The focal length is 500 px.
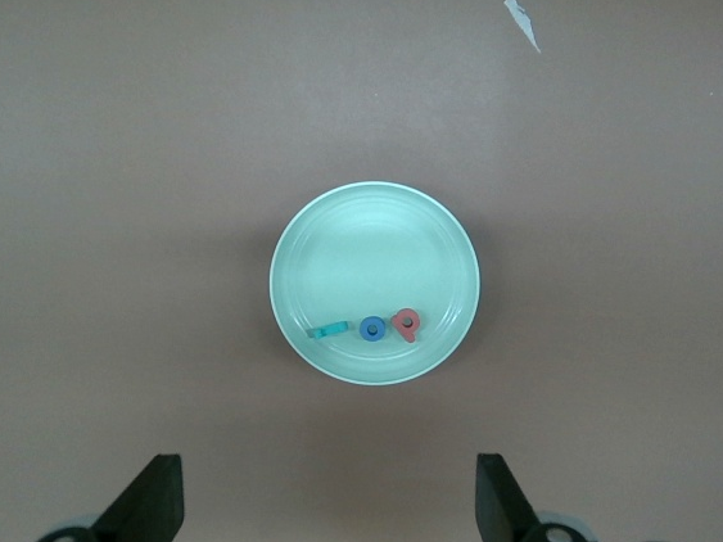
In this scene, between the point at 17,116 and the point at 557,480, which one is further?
the point at 557,480

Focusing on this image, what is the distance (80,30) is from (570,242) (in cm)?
49.7

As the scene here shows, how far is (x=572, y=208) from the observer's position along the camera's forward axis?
47.2 centimetres

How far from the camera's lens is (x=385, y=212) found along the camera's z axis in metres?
0.474

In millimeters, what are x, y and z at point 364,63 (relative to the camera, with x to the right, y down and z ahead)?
(2, -187, 451)

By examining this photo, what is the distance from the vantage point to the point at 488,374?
50.9 centimetres

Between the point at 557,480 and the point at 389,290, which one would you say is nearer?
the point at 389,290

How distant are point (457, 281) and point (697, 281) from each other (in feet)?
0.777

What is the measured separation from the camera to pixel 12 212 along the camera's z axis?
1.602 feet

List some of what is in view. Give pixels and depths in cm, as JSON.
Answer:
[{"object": "green plate", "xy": [373, 253], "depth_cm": 48.3}, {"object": "white scrap", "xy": [524, 18], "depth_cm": 43.9}]

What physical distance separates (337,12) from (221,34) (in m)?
0.106

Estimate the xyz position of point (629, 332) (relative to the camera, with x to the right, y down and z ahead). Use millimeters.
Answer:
(270, 61, 496)

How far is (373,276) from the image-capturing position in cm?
48.8

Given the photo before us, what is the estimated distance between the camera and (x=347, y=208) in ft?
1.548

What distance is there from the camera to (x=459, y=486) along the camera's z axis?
1.761 ft

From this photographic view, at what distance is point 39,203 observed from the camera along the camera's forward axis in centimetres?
48.6

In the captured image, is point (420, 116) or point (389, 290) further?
point (389, 290)

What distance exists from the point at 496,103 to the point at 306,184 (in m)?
0.190
